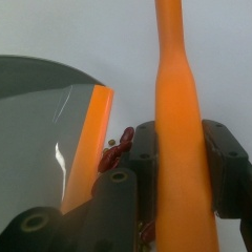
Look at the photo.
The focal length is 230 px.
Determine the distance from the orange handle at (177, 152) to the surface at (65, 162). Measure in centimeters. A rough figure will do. 10
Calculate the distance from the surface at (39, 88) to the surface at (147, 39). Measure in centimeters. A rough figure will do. 12
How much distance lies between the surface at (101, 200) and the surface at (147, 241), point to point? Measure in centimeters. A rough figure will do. 6
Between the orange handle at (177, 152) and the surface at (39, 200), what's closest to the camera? orange handle at (177, 152)
